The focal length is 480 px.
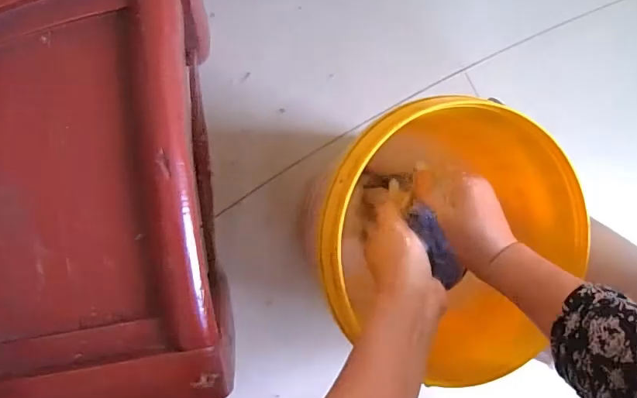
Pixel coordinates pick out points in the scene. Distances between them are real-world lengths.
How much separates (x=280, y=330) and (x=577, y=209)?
1.380 ft

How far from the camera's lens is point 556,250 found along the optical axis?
477 millimetres

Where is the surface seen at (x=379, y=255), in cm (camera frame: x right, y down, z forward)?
(5.1, 4.7, 39.8)

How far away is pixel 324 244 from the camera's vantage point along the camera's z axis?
39.8 centimetres

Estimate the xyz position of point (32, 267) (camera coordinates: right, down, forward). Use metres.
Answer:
(-0.217, 0.040, 0.313)

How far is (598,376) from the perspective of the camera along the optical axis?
279 millimetres

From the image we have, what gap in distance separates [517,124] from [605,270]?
168mm

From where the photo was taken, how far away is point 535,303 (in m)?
0.349

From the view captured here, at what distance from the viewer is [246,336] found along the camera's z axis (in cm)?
63.7

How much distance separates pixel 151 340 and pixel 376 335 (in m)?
0.168

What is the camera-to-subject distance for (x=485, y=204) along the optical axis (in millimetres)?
399

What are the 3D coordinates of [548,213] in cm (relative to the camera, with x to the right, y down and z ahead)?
(24.8, 0.7, 47.8)

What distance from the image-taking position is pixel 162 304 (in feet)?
1.057

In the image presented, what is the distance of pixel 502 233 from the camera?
0.404 meters

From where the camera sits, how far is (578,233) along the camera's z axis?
0.434 metres
